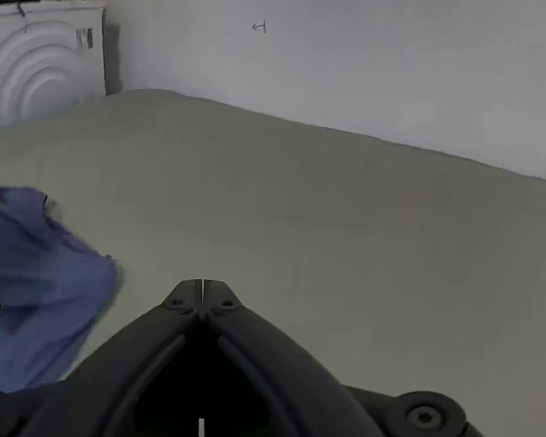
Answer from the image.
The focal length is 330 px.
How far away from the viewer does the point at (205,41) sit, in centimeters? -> 96.9 centimeters
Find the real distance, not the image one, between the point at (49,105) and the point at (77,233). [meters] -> 0.777 meters
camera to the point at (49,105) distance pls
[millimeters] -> 854 millimeters
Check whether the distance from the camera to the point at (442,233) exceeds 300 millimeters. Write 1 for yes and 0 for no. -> 1
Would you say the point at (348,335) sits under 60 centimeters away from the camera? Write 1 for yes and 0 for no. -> 1
